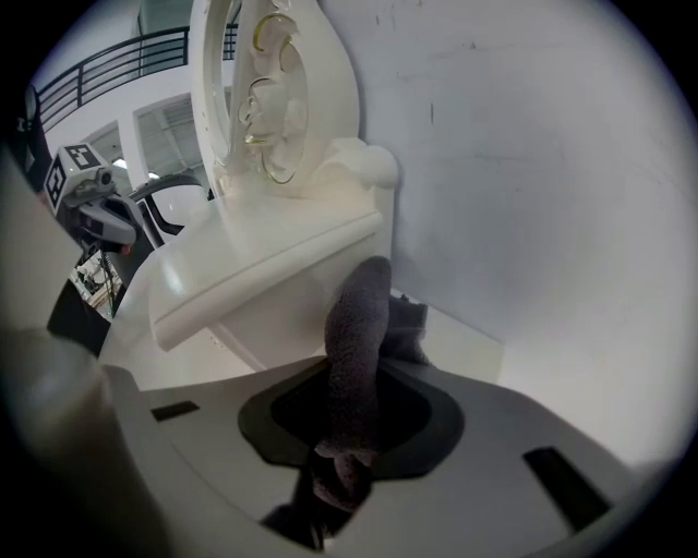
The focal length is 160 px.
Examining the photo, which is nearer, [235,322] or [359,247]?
[235,322]

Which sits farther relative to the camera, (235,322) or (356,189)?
(356,189)

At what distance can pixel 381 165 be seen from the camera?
9.8 centimetres

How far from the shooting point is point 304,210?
4.54 inches

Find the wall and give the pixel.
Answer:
(522,165)

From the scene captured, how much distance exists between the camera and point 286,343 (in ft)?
0.323

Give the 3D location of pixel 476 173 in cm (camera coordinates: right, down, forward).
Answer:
(7.5, -6.3, 7.6)

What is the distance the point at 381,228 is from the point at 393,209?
27 mm

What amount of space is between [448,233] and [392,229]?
46mm

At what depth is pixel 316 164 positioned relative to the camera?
0.337 feet

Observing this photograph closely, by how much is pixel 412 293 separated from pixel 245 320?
0.145m

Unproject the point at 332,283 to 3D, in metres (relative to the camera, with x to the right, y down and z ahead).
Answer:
(-0.014, 0.004, 0.112)

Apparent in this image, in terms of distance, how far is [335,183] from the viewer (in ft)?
0.345

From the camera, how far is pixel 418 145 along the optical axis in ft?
0.295

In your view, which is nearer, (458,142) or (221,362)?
(458,142)

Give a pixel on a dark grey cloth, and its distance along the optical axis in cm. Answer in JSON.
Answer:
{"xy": [360, 327], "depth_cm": 9.2}

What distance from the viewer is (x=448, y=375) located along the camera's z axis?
68 mm

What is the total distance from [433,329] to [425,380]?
0.250 feet

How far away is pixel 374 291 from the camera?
0.106 m
